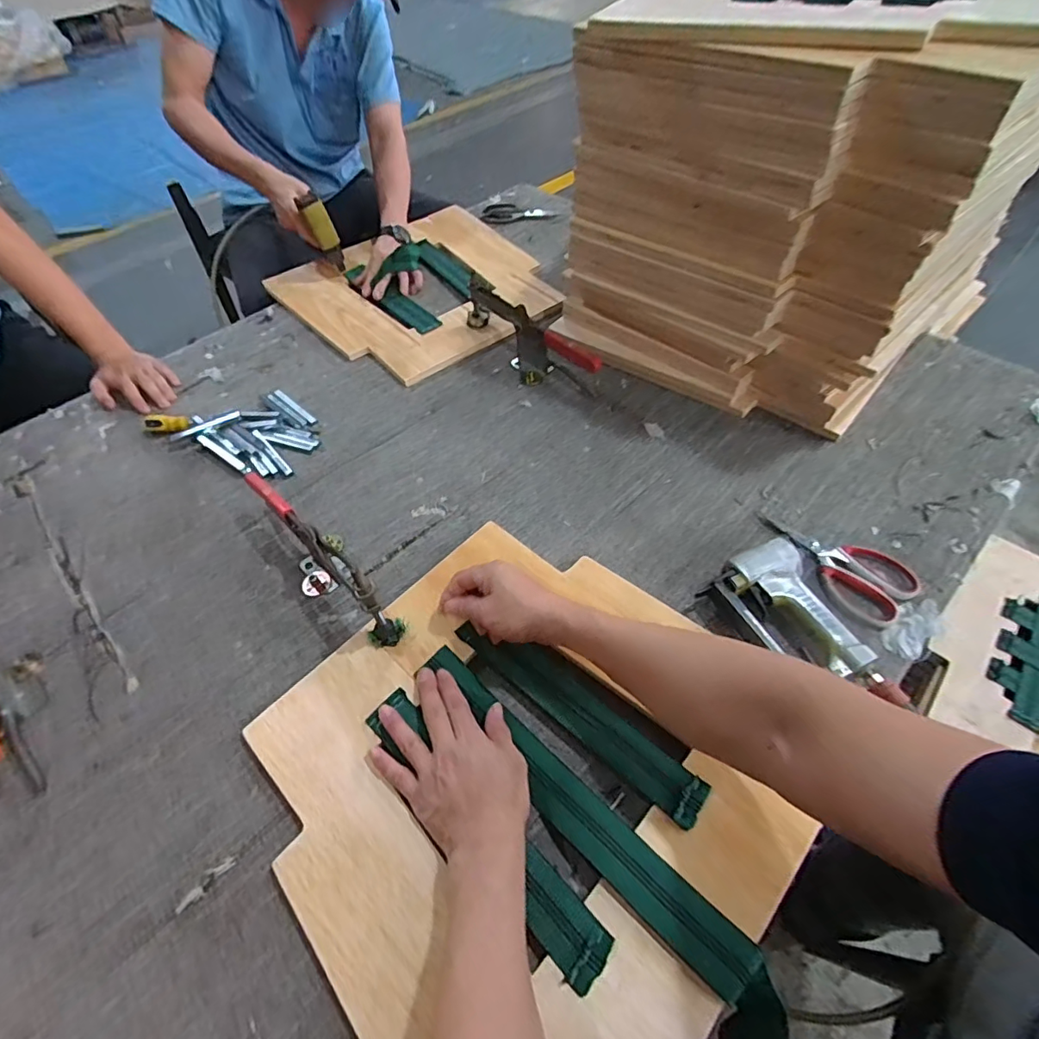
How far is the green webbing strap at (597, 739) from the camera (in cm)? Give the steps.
Opposite edges: (465, 624), (695, 825)
Real size across the view ≈ 31.9 cm
Size in pixels = √((695 - 465)² + (825 - 624)²) = 305 px
Focal length ≈ 520 px
Distance = focal length · real size / size in pixels = 520 · 31.9 / 305 = 54.4 cm
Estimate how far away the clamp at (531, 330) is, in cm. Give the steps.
Opposite edges: (470, 278), (600, 369)
Real size across the view ≈ 26.6 cm
Size in pixels = √((600 - 470)² + (369 - 278)²) = 159 px
Distance = focal length · real size / size in pixels = 520 · 26.6 / 159 = 87.0 cm
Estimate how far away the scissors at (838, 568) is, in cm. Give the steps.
Opposite edges: (761, 517), (897, 619)
Real size across the view ≈ 21.0 cm
Size in pixels = √((897 - 761)² + (619 - 517)²) = 170 px
Distance = focal length · real size / size in pixels = 520 · 21.0 / 170 = 64.2 cm
